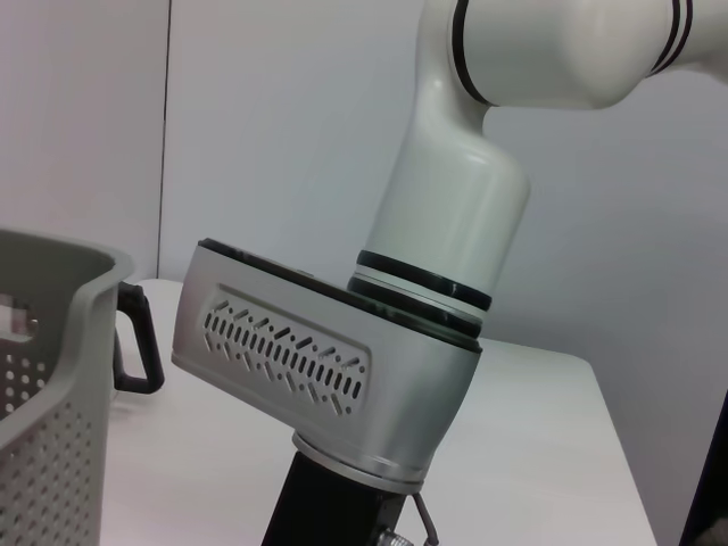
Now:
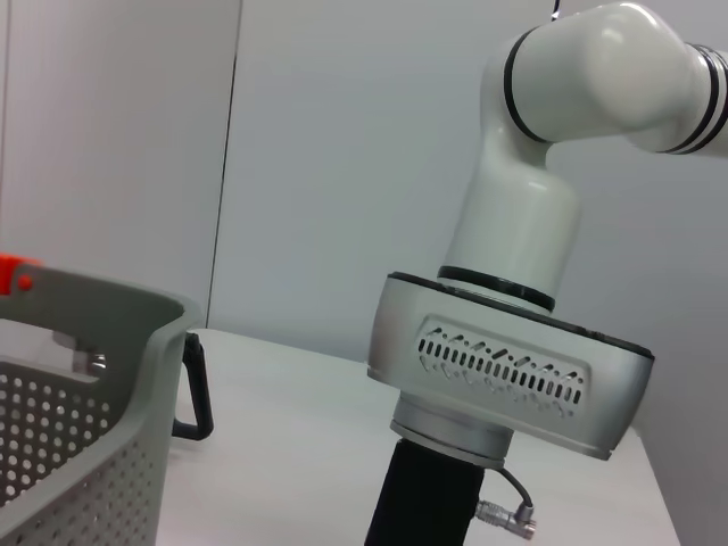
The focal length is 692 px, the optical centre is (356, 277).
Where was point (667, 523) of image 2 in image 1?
[614, 451]
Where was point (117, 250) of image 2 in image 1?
[53, 202]
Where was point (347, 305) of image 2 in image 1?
[299, 250]
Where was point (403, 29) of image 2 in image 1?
out of view
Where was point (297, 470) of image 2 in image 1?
[251, 418]
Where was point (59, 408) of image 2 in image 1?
out of view
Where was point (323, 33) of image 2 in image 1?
out of view
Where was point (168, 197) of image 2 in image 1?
[105, 143]
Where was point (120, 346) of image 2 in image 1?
[48, 303]
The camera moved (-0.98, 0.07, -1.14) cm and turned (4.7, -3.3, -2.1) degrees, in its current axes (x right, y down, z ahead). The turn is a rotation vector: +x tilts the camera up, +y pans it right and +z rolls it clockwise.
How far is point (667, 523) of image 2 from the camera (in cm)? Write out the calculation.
In image 1: (614, 451)
Lens distortion: small
With the camera's turn undone = (614, 451) rotated by (-4.7, 3.3, 2.1) degrees = (660, 528)
Disparity in x = 660 − 667 = -7 px, too small to triangulate
Estimated depth ≈ 61.7 cm
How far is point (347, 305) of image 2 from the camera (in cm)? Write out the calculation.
In image 1: (299, 250)
Lens distortion: small
With the camera's turn undone = (299, 250) rotated by (-4.7, 3.3, 2.1) degrees = (339, 305)
Disparity in x = 339 − 347 = -8 px, too small to triangulate
Estimated depth ≈ 94.5 cm
